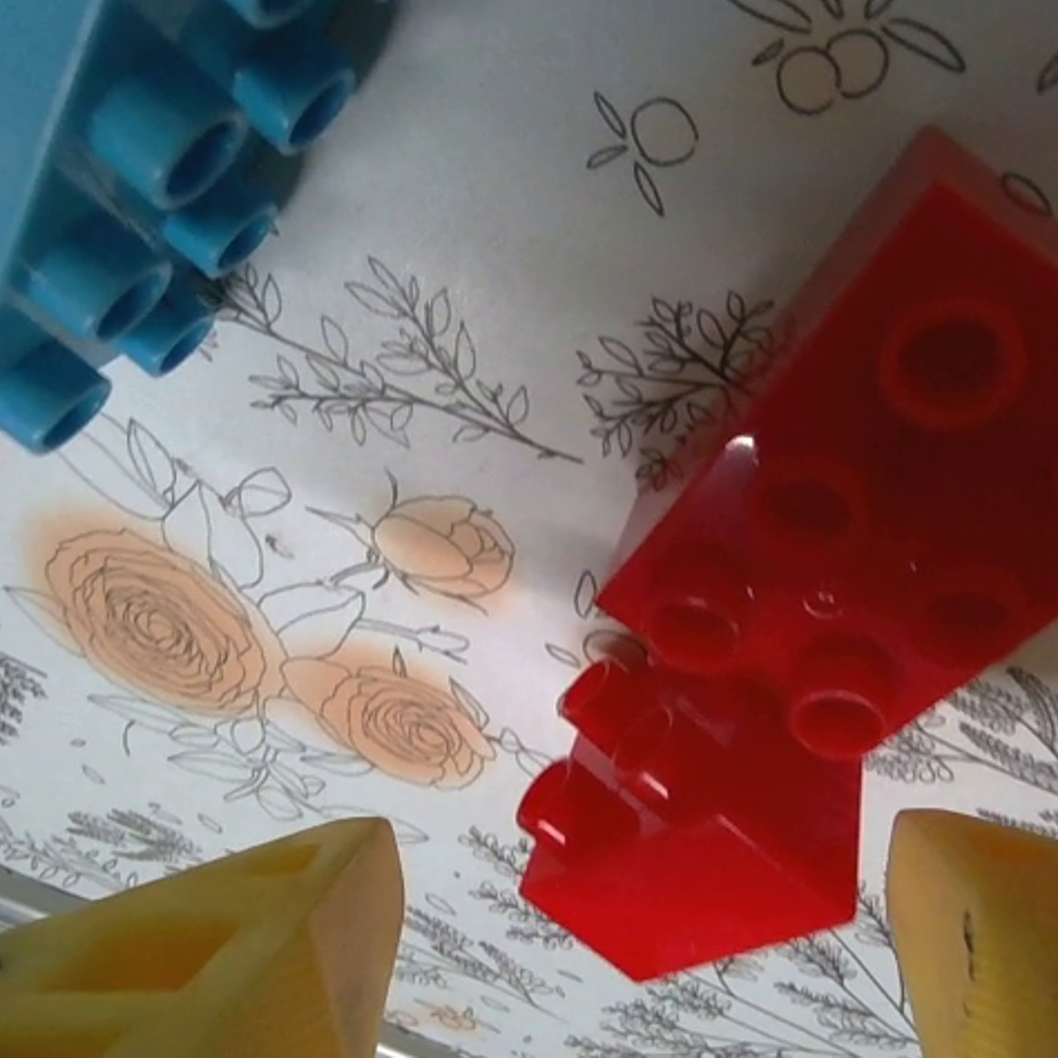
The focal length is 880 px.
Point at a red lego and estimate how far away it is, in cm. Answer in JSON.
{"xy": [695, 833], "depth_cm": 8.1}
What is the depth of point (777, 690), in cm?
8.3
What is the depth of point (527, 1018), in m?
0.186
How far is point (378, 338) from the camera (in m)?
0.095
